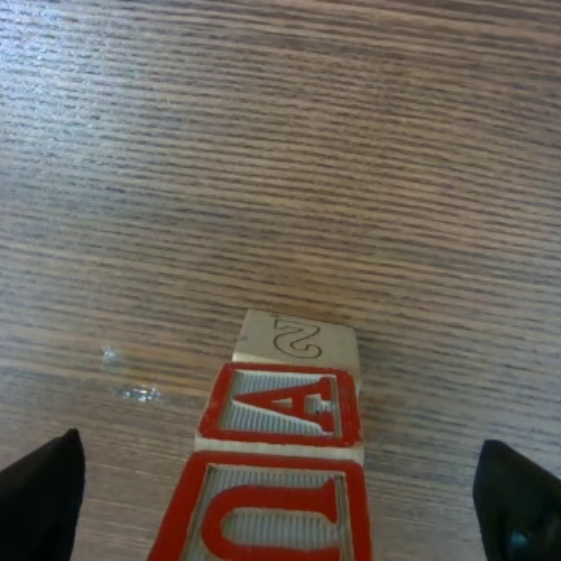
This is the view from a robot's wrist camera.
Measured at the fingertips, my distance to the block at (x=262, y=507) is 1.8 cm.
